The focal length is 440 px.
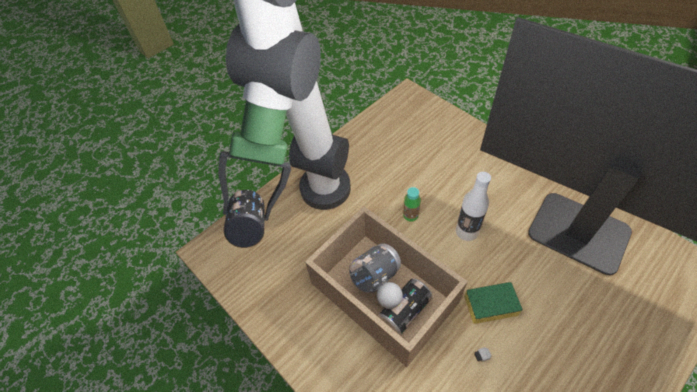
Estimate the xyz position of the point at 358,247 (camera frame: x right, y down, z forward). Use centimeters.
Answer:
(2.5, 13.4, 115.0)

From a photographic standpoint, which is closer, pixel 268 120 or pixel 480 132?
pixel 268 120

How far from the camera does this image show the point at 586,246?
1.108m

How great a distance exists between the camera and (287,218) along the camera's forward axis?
121.9 centimetres

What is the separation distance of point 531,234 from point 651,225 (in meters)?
0.311

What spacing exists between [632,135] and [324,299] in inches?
29.25

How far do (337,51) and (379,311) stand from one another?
2.127 m

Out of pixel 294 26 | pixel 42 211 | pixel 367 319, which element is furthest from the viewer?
pixel 42 211

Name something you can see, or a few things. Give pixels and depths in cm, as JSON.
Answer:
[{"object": "can", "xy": [407, 306], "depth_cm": 98.4}, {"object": "plug", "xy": [482, 355], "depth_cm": 96.4}, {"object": "bottle", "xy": [411, 204], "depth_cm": 112.7}, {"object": "ball", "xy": [389, 295], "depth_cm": 95.1}]

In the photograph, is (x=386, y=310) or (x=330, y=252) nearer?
(x=386, y=310)

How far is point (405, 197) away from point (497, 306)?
1.103ft

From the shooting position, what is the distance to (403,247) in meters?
1.048

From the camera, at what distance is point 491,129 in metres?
1.058

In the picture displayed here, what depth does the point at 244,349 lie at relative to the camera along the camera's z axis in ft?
5.755

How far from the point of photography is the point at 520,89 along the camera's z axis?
93.2cm

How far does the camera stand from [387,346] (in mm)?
976

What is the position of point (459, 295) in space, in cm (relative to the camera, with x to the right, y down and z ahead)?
(24.5, 22.1, 98.1)

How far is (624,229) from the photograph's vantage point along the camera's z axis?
1.128 m
